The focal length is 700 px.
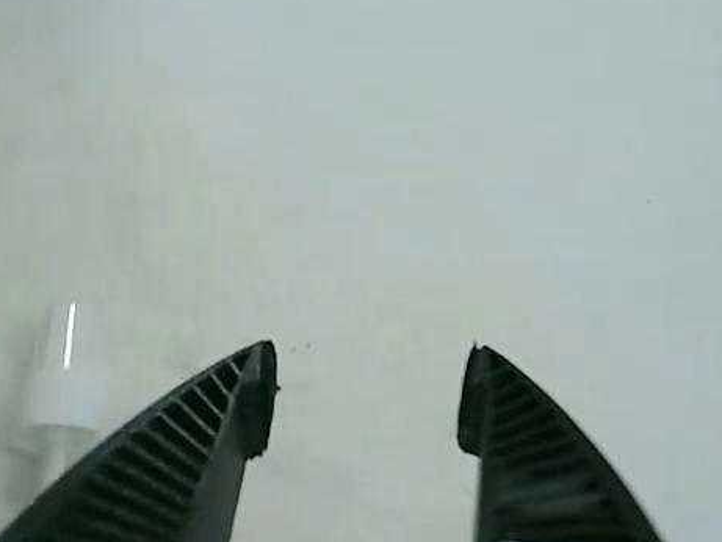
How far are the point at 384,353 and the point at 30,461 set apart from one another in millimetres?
115

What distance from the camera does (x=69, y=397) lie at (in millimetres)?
211

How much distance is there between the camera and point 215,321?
23.6cm

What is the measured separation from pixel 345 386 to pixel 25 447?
0.098m

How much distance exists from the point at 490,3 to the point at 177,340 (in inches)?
9.20

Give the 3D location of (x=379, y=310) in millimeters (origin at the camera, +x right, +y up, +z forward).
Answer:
(7, -14, 252)

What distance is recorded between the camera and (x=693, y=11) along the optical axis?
38.1 centimetres

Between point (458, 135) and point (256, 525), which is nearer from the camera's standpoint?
point (256, 525)

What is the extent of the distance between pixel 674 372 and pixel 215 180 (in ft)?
0.600

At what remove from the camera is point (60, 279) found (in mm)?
232

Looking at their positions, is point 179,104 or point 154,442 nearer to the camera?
point 154,442

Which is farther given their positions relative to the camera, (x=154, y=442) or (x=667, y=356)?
(x=667, y=356)

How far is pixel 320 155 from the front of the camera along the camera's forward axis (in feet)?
0.923

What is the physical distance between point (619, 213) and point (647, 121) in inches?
2.36

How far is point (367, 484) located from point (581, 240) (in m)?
0.134

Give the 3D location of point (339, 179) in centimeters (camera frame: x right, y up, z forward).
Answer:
(-0.9, 3.6, 27.7)

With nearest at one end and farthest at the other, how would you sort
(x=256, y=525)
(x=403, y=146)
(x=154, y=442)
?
1. (x=154, y=442)
2. (x=256, y=525)
3. (x=403, y=146)

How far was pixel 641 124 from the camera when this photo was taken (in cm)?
32.7

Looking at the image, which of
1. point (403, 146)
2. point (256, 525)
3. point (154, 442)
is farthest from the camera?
point (403, 146)

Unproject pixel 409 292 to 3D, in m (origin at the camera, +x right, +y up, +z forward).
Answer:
(0.018, -0.008, 0.258)

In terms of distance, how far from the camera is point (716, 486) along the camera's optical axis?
24.5 centimetres

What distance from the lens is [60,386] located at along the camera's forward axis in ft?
0.696

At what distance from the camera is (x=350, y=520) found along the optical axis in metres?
0.214
